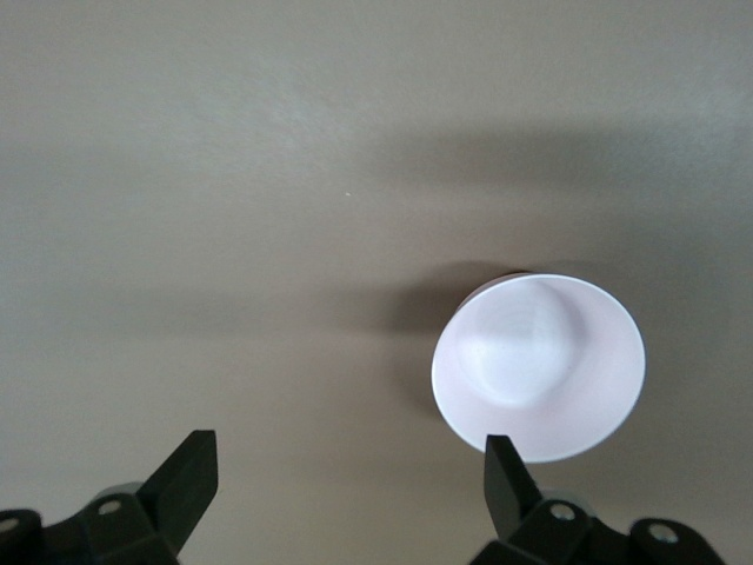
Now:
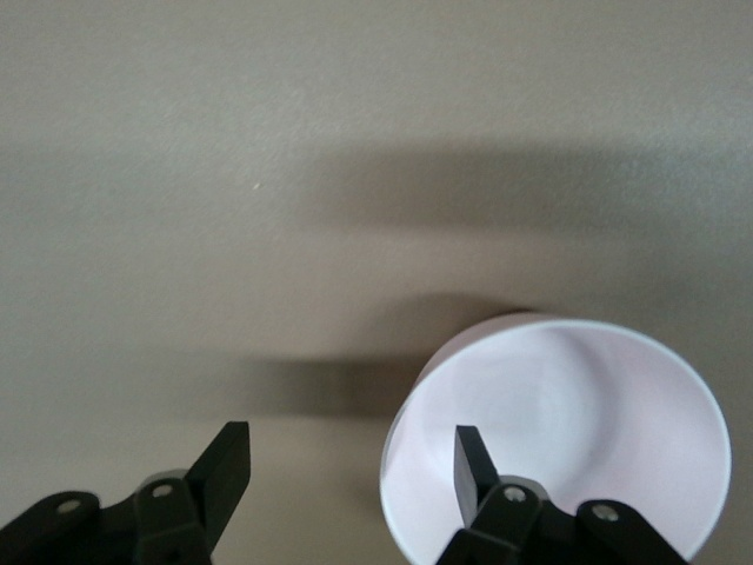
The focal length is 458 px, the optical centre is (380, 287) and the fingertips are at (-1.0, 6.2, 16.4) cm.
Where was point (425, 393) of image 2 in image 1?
[457, 324]
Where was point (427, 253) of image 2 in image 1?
[461, 216]
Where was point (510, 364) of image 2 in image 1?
[514, 306]
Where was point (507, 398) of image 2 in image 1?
[512, 329]
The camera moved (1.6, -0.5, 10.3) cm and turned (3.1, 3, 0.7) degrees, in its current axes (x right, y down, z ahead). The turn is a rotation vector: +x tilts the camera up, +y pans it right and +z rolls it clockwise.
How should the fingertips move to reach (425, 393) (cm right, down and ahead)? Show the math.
In image 1: (457, 324)
Lens distortion: small
With the camera's turn undone = (457, 324) rotated by (-3.1, -3, -0.7) degrees = (433, 348)
Disparity in y = 348 - 393 = -45 px
Pixels from centre = 348 - 287 = 61 px
Depth = (focal length * move down - pixels from centre * move ahead) / disparity = (458 * (-0.5) - 61 * 10.3) / (-45) = (-229 - 628.3) / (-45) = -857.3 / (-45) = 19.1 cm
Right of the camera = (x - centre x) * depth / focal length = (425 - 380) * 19.1 / 458 = 1.9 cm
Down from the camera = (y - centre y) * depth / focal length = (393 - 287) * 19.1 / 458 = 4.4 cm
From the fingertips = (right, down, depth) - fingertips = (1.9, 4.4, 19.1) - (-1.0, 6.2, 16.4) = (2.9, -1.8, 2.7) cm
Between the fingers? no
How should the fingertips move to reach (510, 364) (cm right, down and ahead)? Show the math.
In image 1: (514, 306)
Lens distortion: small
With the camera's turn undone = (514, 306) rotated by (-3.1, -3, -0.7) degrees = (489, 329)
Disparity in y = 329 - 364 = -35 px
Pixels from centre = 329 - 287 = 42 px
Depth = (focal length * move down - pixels from centre * move ahead) / disparity = (458 * (-0.5) - 42 * 10.3) / (-35) = (-229 - 432.6) / (-35) = -661.6 / (-35) = 18.9 cm
Right of the camera = (x - centre x) * depth / focal length = (510 - 380) * 18.9 / 458 = 5.4 cm
Down from the camera = (y - centre y) * depth / focal length = (364 - 287) * 18.9 / 458 = 3.2 cm
From the fingertips = (right, down, depth) - fingertips = (5.4, 3.2, 18.9) - (-1.0, 6.2, 16.4) = (6.4, -3.0, 2.5) cm
Between the fingers? no
